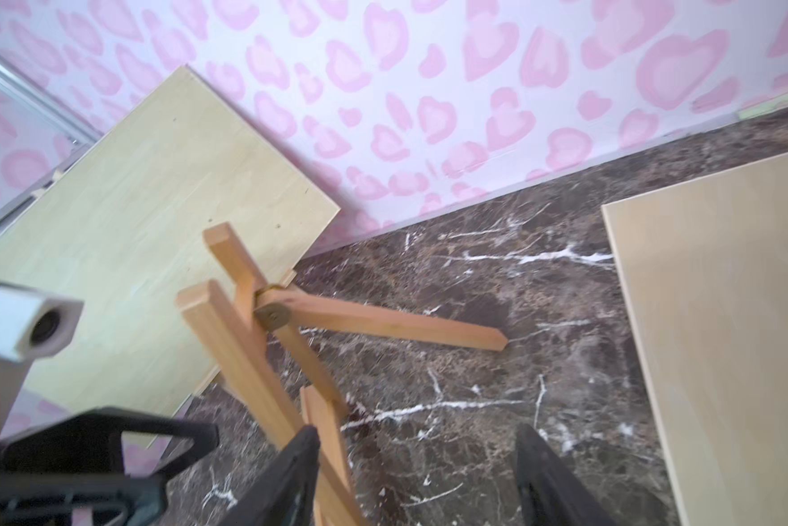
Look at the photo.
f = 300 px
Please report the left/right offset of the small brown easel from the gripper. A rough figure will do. 88 mm left
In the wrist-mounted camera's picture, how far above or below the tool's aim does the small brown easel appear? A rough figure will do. 1 mm up
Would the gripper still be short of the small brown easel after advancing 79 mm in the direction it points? no
